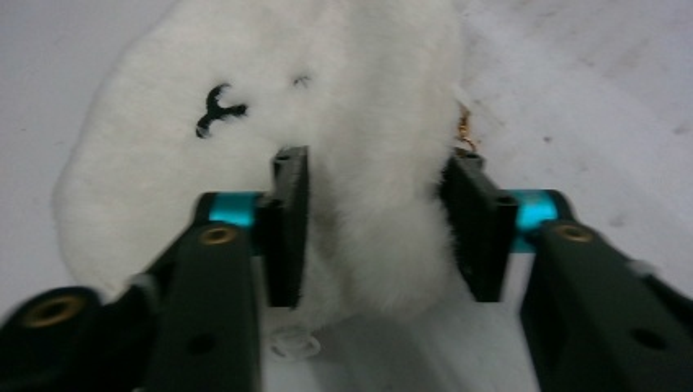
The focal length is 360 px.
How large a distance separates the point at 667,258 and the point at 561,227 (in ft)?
0.160

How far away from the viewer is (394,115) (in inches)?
4.06

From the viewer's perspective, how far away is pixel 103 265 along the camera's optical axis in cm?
11.5

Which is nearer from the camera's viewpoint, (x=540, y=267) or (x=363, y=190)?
(x=540, y=267)

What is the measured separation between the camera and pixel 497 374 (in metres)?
0.092

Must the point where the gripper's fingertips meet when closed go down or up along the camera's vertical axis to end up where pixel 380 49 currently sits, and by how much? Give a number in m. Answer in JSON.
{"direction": "up", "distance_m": 0.053}

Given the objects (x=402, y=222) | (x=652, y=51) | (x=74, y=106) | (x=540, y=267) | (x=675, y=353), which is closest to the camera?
(x=675, y=353)

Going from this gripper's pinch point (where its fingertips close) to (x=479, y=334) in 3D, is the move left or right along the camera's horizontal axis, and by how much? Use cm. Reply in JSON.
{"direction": "right", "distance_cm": 2.8}

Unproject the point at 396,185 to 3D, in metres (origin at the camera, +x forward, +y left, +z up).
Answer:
(0.101, -0.014, 0.003)

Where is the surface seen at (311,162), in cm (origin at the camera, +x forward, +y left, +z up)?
(11.6, 1.1, 1.1)

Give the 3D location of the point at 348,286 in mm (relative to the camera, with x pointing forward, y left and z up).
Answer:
(98, -1, -25)

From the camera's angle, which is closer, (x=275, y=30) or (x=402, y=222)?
(x=402, y=222)

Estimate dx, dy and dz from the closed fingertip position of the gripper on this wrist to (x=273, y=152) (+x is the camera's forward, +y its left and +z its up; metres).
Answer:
(0.013, 0.034, 0.022)

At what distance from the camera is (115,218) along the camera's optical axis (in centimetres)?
12.4

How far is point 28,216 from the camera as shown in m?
0.149

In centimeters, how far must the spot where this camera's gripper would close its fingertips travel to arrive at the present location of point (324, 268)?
2.4

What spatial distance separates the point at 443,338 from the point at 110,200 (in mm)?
122

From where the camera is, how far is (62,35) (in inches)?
7.83

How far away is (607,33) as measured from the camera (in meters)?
0.128

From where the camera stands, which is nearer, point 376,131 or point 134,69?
point 376,131

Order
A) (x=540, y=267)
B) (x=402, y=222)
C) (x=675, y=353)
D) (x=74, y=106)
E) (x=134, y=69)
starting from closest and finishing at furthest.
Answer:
(x=675, y=353), (x=540, y=267), (x=402, y=222), (x=134, y=69), (x=74, y=106)

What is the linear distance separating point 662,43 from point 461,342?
0.124 m

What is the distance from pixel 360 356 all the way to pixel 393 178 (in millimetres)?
52

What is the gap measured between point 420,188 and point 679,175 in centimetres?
7.6

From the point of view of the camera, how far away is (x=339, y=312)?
0.324ft

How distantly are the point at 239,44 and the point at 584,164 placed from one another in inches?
5.40

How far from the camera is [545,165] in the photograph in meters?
0.112
